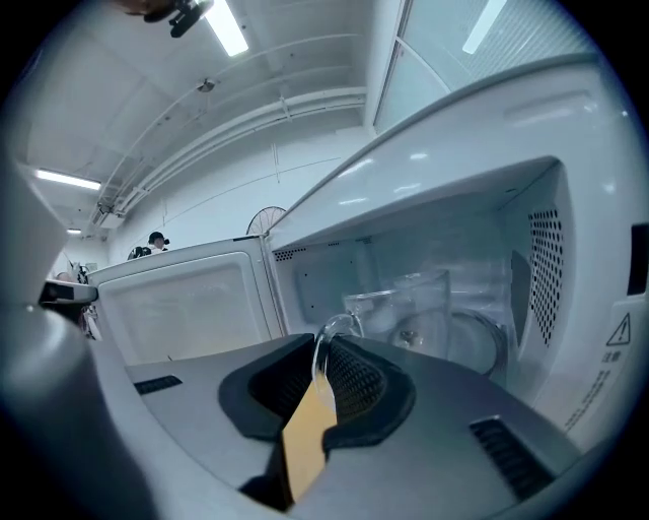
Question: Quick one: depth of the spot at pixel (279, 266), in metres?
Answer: Roughly 0.245 metres

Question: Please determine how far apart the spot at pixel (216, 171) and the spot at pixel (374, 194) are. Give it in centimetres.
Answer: Roughly 283.3 centimetres

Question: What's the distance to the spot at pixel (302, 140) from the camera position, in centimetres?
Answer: Roughly 180.8 centimetres

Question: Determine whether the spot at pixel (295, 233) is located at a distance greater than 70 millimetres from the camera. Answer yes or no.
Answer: Yes

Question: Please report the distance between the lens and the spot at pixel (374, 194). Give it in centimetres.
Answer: Roughly 7.4 centimetres

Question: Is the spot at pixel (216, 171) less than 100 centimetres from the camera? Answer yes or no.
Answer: No

